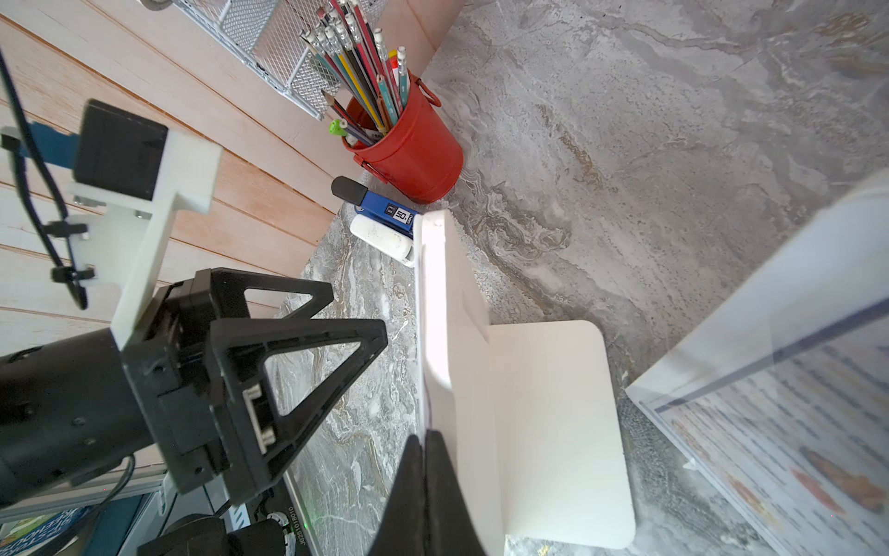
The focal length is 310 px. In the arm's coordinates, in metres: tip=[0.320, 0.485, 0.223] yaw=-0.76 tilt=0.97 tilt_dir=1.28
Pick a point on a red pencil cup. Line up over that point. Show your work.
Red pencil cup: at (415, 159)
Going straight down, the gripper lands at: (443, 453)
Offset right in the image: about -0.106 m
Offset up in the image: about 0.239 m
Image right, in the arm's axes = (cos(yaw), sin(yaw)) = (cos(-0.76), sin(-0.76)) = (0.725, -0.689)
Image up, in the arm's axes = (-sin(yaw), cos(yaw)) = (0.689, 0.725)
Move = offset right * image right + offset up * image up = -0.106 * (0.725, -0.689) + 0.239 * (0.689, 0.725) = (0.088, 0.246) m
Target = tip + move = (0.320, 0.485) + (0.088, 0.246) = (0.408, 0.731) m
Distance to move = sqrt(0.088^2 + 0.246^2) = 0.261 m
Already lined up (within 0.02 m)? 0.261 >= 0.02, so no
